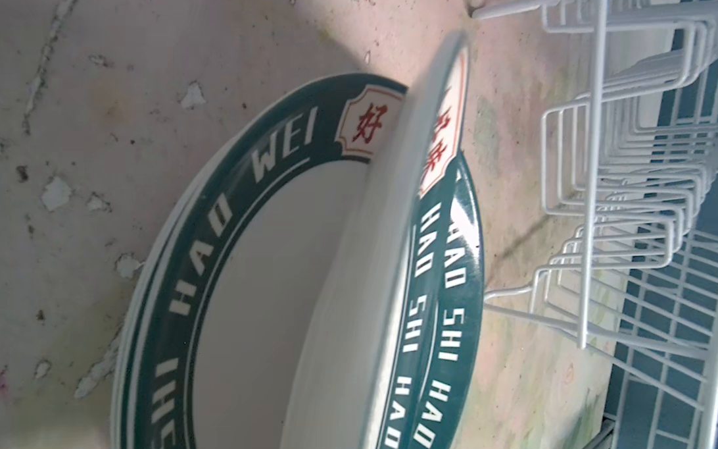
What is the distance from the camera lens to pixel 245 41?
147mm

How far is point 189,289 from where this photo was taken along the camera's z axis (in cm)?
10.3

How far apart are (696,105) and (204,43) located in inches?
29.85

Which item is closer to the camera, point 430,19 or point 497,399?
point 430,19

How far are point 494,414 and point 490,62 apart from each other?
0.233 metres

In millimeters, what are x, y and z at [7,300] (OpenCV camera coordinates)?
(-86, 17, 93)

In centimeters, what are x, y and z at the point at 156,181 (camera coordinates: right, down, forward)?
(-6.0, -1.1, 12.3)

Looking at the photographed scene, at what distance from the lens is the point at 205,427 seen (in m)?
0.116

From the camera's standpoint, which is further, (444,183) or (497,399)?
(497,399)

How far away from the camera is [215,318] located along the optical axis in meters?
0.119

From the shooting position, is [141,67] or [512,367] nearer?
[141,67]

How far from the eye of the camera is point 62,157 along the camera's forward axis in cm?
10.3

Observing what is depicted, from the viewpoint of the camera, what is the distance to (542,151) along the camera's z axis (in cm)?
36.0

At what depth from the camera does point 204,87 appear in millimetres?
136

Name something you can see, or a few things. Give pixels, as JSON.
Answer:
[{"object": "green-rimmed plate", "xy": [366, 336]}]

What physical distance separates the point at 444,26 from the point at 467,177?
83 mm

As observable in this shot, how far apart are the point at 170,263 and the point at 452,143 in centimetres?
10.3

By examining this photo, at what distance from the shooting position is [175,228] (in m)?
0.099
